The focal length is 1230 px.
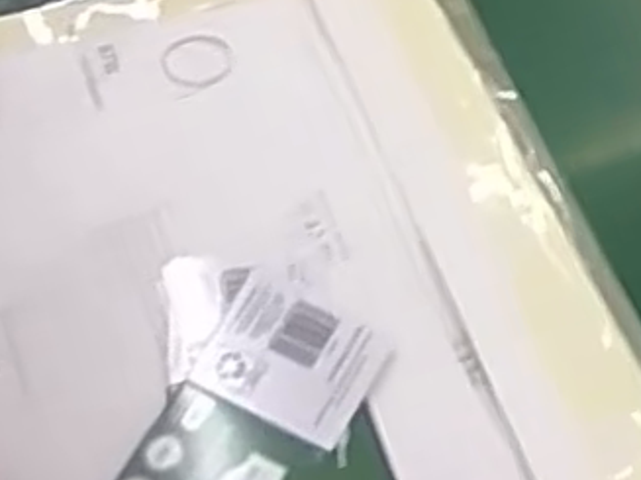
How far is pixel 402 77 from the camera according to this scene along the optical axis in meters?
0.62

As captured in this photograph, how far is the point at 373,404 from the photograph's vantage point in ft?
1.68

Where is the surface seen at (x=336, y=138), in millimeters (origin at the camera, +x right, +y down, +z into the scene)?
(8, -49, 598)

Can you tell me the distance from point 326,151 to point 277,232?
0.05 metres

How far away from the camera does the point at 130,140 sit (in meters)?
0.61

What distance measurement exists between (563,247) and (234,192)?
15.6cm

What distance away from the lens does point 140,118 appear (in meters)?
0.62

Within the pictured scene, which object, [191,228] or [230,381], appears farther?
[191,228]

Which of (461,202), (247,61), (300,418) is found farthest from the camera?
(247,61)

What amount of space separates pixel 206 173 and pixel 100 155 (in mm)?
53

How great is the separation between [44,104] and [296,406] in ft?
0.69

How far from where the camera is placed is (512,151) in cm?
58.7

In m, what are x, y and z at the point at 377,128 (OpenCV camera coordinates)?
(0.028, -0.054, 0.600)

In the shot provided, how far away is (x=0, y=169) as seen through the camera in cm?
59.9

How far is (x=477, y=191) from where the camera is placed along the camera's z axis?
569 mm

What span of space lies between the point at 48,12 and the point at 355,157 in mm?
186

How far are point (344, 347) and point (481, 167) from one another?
11.5 cm

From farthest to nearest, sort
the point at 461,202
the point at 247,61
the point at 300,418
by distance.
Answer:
the point at 247,61 → the point at 461,202 → the point at 300,418

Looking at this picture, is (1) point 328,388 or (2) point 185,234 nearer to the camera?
(1) point 328,388

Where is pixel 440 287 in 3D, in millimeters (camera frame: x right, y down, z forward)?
(53, 21, 549)

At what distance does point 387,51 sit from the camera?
628 mm

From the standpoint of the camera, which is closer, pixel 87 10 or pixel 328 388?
pixel 328 388

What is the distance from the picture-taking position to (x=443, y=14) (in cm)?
64.8
